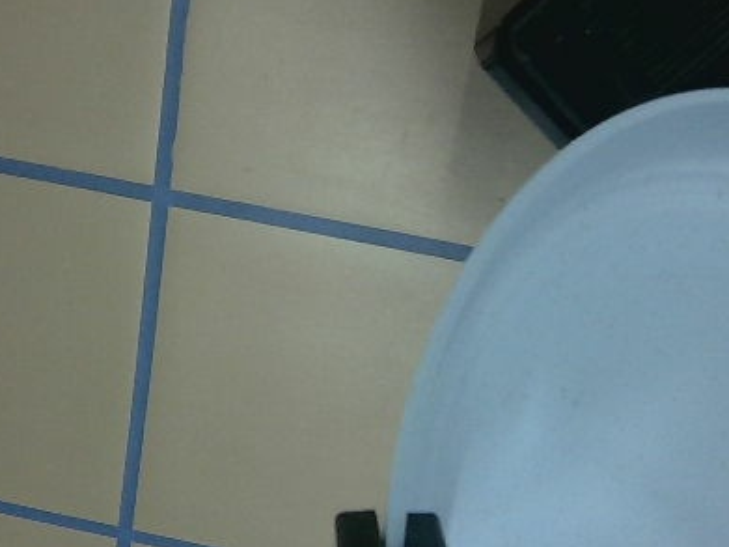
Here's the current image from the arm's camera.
The depth of the point at (x=207, y=109) is 0.461 m.
Measured point to point, the point at (x=2, y=542) and the point at (x=207, y=109) are 0.335 m apart.
The distance from the camera to the point at (x=198, y=213) is 0.483 m.
From where the picture was taken, the point at (x=2, y=542) is about 0.577 m away.
The picture puts the point at (x=233, y=497) at a depth of 0.548 m.
The depth of the point at (x=718, y=71) is 0.403 m.
